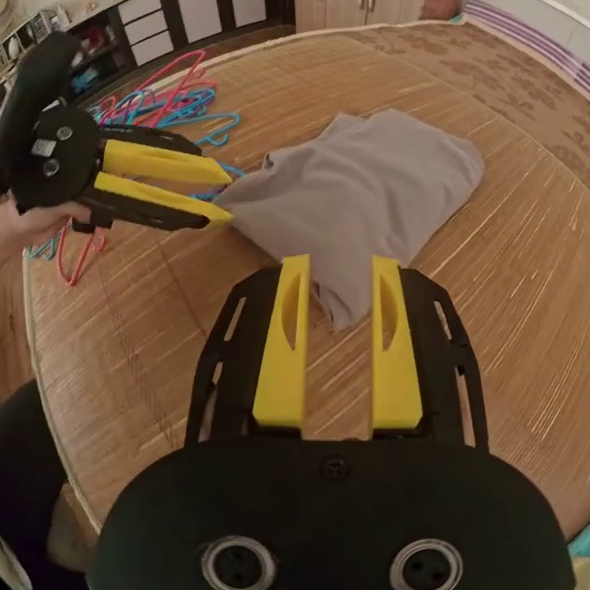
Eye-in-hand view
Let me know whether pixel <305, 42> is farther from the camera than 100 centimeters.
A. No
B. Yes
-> A
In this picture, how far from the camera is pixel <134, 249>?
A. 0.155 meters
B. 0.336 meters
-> B
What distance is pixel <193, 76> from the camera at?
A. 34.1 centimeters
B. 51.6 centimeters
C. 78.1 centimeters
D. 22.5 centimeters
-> B
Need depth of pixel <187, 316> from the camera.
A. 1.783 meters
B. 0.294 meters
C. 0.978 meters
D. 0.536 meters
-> B
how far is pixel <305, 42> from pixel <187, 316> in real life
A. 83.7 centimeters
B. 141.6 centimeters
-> A
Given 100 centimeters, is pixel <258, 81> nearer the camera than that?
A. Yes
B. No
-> A
